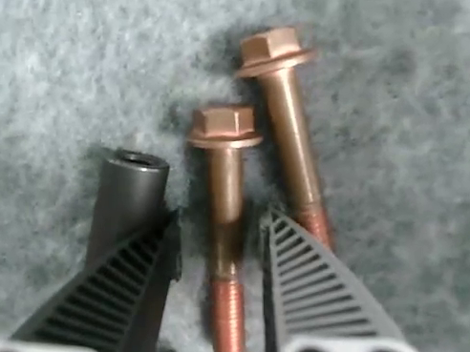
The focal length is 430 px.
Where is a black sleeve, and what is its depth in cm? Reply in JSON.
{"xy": [126, 196], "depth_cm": 11.3}
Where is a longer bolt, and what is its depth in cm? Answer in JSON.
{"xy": [287, 138], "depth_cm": 11.2}
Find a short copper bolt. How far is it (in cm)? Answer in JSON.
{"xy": [224, 210], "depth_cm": 11.6}
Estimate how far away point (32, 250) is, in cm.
12.9
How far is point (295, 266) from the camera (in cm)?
9.9
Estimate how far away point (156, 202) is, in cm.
11.7
